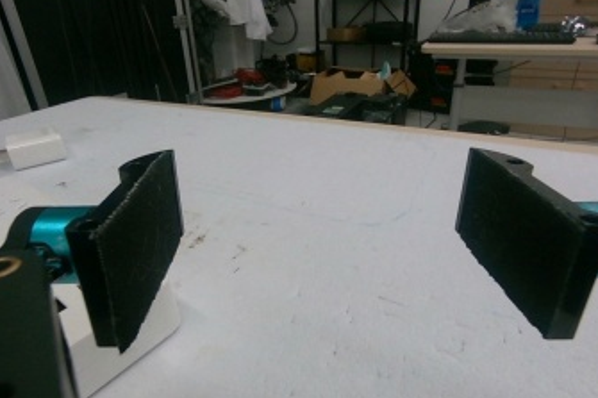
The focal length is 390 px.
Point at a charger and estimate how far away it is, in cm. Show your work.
Pixel: (34, 149)
Edge pixels: (24, 134), (31, 167)
Size in the image = √((31 - 24)² + (167 - 134)²) = 34 px
Physical size ≈ 3.5 cm
Distance from the camera = focal length · physical size / size in the image = 390 · 3.5 / 34 = 40.1 cm
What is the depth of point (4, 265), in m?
0.063
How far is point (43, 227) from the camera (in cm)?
7.8
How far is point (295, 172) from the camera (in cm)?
35.0
